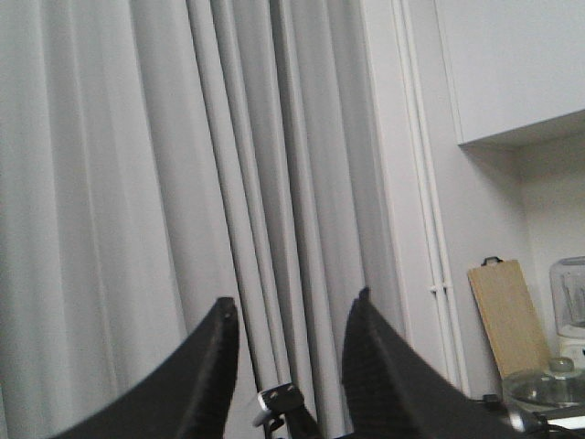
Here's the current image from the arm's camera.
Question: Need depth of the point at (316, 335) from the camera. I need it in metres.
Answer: Its depth is about 0.912 metres.

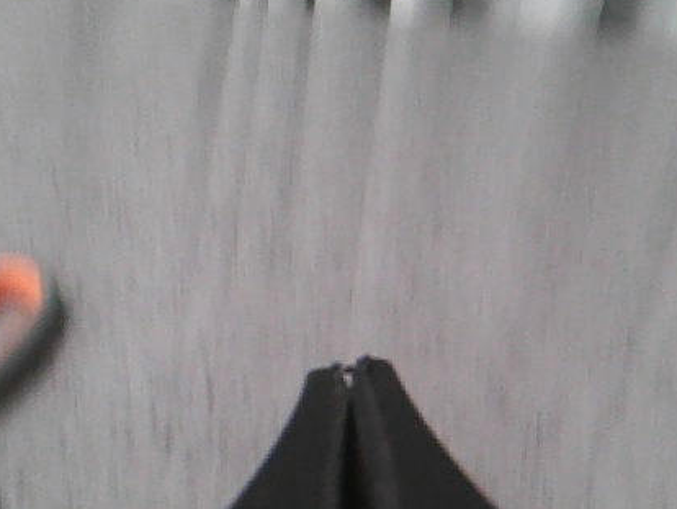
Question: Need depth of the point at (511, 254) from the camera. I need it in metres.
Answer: Its depth is about 0.326 metres.

